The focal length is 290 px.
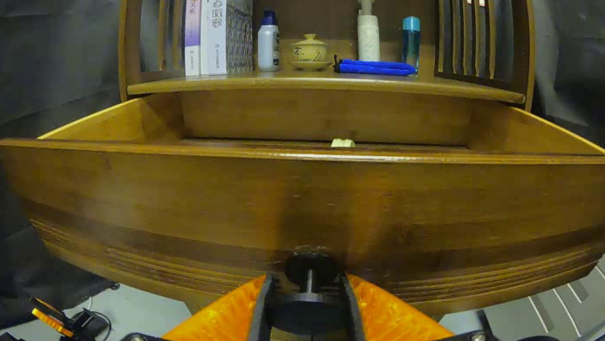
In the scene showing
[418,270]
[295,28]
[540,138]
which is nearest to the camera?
[418,270]

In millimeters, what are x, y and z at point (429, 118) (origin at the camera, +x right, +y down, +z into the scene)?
(201, -93, 414)

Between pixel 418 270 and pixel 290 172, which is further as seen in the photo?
pixel 418 270

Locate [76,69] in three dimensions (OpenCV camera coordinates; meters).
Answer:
(-0.743, -0.368, 0.653)

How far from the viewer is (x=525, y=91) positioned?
0.880 ft

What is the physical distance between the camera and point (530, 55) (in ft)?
0.793

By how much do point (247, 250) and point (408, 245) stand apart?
0.093 m

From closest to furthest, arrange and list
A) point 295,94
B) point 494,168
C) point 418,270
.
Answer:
1. point 494,168
2. point 418,270
3. point 295,94

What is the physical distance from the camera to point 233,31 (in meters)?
0.435

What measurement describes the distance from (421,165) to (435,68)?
1.882 ft

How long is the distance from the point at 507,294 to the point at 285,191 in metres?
0.207

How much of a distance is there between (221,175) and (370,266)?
10.4 centimetres

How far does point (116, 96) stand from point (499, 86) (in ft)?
3.531

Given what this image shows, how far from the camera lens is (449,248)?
153 mm

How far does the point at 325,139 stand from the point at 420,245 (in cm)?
31.4

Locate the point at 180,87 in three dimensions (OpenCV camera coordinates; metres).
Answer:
(-0.152, -0.116, 0.317)

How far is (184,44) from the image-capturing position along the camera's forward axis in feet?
1.470

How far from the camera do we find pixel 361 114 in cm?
42.3

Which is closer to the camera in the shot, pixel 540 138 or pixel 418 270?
pixel 418 270

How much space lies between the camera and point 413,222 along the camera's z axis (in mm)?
146

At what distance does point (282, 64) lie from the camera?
1.986 ft

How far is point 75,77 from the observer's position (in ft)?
2.159

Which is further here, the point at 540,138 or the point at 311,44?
the point at 311,44
